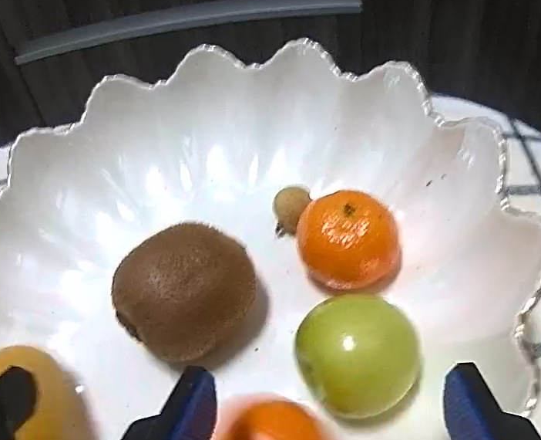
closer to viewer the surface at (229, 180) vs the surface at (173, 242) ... the surface at (173, 242)
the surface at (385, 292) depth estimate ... 22 cm
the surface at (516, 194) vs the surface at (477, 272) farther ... the surface at (516, 194)
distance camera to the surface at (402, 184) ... 24 cm
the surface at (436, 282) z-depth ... 20 cm
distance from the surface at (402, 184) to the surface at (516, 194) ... 8 cm
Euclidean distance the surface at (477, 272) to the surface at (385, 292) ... 5 cm
